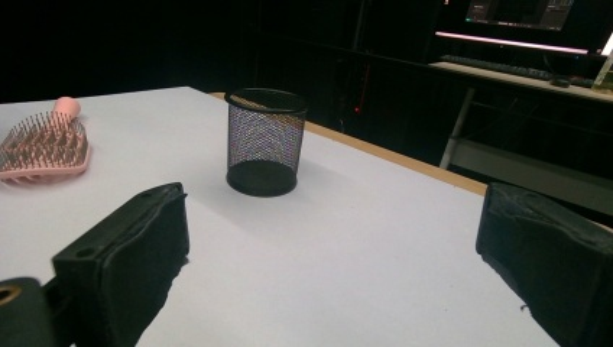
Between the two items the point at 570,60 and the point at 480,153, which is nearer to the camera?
the point at 570,60

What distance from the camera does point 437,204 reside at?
0.377 metres

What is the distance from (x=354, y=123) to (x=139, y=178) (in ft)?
6.310

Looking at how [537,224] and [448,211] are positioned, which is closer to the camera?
[537,224]

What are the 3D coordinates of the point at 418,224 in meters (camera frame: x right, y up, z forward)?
(0.120, -0.055, 0.334)

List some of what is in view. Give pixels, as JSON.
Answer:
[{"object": "mesh cup", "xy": [263, 142]}]

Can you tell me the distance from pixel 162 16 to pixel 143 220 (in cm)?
144.5

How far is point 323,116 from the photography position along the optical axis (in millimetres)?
1730

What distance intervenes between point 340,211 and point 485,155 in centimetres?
151.0

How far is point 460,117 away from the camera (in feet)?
5.008

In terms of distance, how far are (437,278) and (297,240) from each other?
0.124 m

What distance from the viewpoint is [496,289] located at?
0.259 metres

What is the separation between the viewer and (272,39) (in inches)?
56.28

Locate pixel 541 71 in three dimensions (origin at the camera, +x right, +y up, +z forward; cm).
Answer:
(98.5, 42.6, 130.4)

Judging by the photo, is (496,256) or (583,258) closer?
(583,258)

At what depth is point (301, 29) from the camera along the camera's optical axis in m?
1.567

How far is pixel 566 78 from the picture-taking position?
1.155 m

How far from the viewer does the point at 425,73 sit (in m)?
1.068
